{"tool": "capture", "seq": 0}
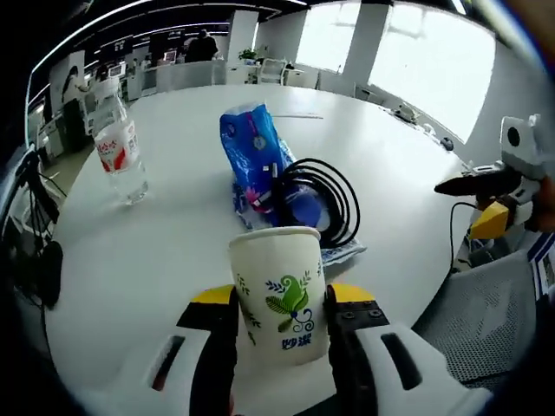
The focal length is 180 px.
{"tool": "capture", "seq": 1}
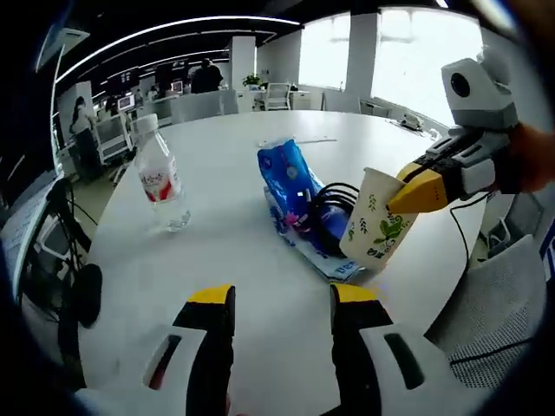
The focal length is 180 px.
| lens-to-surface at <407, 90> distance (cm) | 178.0 |
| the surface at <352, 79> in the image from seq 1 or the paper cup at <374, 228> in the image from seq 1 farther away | surface at <352, 79> in the image from seq 1 |
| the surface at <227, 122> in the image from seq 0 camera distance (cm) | 19.2 |
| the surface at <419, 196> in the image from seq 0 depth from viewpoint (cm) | 33.9 |
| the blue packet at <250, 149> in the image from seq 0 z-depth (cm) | 21.7 |
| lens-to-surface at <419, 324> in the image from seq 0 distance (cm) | 14.2 |
